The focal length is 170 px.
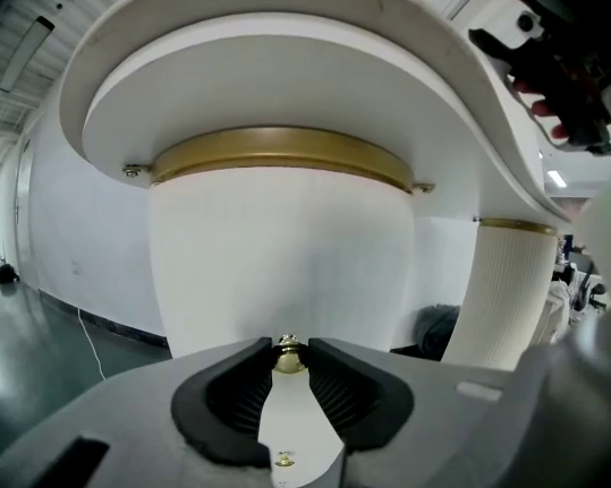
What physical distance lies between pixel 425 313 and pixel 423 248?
0.997 ft

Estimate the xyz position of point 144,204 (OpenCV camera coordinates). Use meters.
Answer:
(-0.717, -0.195, 0.580)

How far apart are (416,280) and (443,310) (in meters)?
0.185

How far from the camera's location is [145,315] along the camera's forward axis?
62.5 cm

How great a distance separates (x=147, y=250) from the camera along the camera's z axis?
1.964ft

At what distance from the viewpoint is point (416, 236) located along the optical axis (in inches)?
26.03

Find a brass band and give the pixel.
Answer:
(281, 151)

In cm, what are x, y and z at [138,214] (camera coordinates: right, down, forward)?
(-75.8, -15.2, 58.2)

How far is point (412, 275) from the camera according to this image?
2.235 feet

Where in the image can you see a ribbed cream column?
(508,298)

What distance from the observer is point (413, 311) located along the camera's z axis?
699 millimetres

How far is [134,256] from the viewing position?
1.958ft

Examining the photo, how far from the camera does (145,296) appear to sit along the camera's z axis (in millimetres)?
619

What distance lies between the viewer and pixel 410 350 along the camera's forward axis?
27.26 inches

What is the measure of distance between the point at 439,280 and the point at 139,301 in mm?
1490

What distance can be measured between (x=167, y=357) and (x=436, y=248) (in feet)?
4.726
